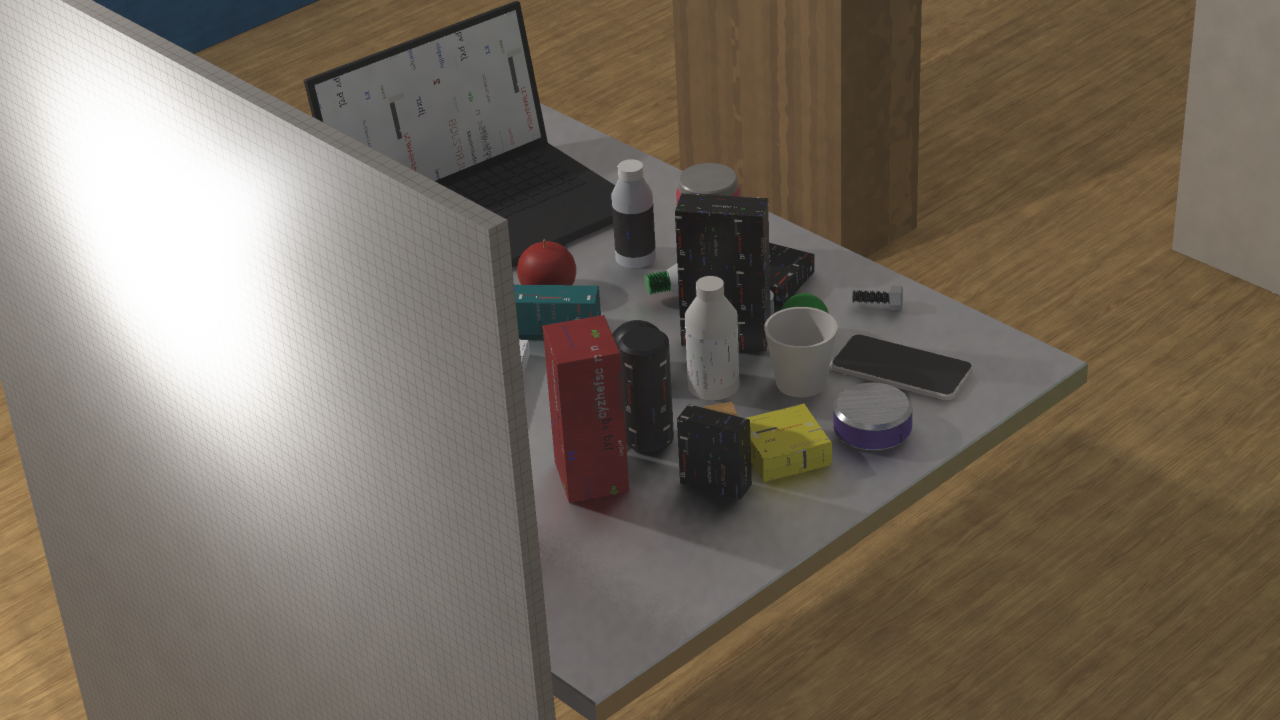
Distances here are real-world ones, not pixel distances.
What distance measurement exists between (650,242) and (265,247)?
77.6cm

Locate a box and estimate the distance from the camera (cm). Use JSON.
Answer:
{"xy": [586, 408], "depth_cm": 235.6}

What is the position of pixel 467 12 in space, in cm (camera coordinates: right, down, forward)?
(-38.1, -76.8, 508.7)

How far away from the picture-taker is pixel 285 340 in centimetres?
214.0

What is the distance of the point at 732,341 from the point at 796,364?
0.244ft

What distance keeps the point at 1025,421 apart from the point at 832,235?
1605 mm

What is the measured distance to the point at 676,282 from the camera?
270.4 cm

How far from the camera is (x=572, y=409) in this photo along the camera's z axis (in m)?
2.353

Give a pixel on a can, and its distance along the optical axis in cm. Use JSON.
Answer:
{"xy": [647, 389], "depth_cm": 243.1}

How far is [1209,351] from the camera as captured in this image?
12.761 ft

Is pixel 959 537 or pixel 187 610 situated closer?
pixel 187 610

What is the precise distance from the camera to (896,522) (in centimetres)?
355.8

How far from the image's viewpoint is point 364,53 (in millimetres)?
4949

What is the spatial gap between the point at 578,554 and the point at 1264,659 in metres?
1.338

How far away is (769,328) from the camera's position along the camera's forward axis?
2.549 metres

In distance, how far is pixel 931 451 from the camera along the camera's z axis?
2.462 m

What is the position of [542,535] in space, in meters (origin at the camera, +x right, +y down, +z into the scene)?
(-0.101, 0.181, 2.378)

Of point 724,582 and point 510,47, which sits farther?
point 510,47
